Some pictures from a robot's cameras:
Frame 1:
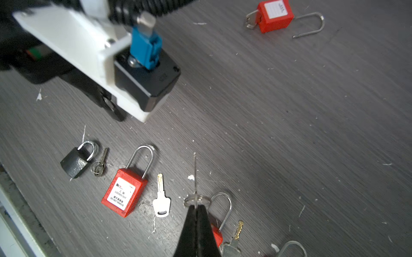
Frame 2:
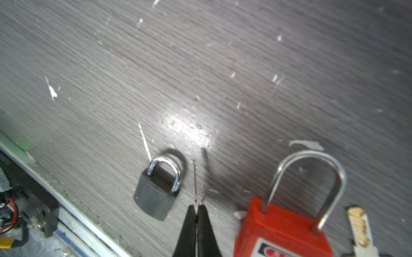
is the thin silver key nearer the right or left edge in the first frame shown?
left
